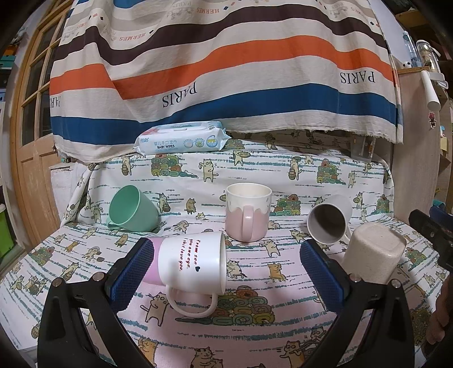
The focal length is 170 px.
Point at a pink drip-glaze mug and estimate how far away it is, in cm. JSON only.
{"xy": [247, 199], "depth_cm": 27.7}
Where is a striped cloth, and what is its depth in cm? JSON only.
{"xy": [136, 65], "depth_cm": 30.5}
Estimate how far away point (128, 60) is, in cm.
29.8
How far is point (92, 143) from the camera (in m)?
0.32
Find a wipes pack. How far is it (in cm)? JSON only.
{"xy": [194, 136], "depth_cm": 35.1}
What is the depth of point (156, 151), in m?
0.36
